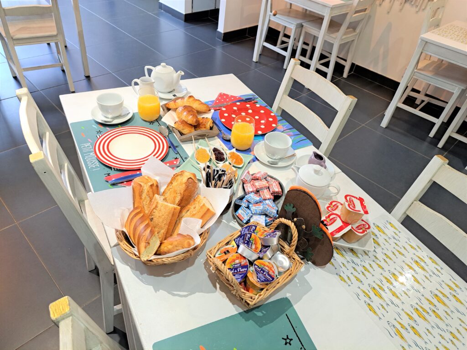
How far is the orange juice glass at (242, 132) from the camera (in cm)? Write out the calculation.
Edges: (245, 115), (240, 150)
True size ≈ 11.6 cm
Size in pixels = √((245 − 240)² + (150 − 115)²) = 35 px
Focal length ≈ 320 px
Distance = focal length × true size ÷ size in pixels = 320 × 11.6 ÷ 35 = 106.1 cm
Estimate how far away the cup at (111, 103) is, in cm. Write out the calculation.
Edges: (97, 105), (123, 105)
True size ≈ 8.7 cm
Size in pixels = 123 − 97 = 26 px
Distance = focal length × true size ÷ size in pixels = 320 × 8.7 ÷ 26 = 107.1 cm
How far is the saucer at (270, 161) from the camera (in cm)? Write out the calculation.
Edges: (253, 149), (295, 159)
True size ≈ 14.0 cm
Size in pixels = √((295 − 253)² + (159 − 149)²) = 43 px
Distance = focal length × true size ÷ size in pixels = 320 × 14.0 ÷ 43 = 104.2 cm
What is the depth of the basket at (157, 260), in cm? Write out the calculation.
Edges: (116, 240), (208, 238)
True size ≈ 21.0 cm
Size in pixels = √((208 − 116)² + (240 − 238)²) = 92 px
Distance = focal length × true size ÷ size in pixels = 320 × 21.0 ÷ 92 = 73.0 cm
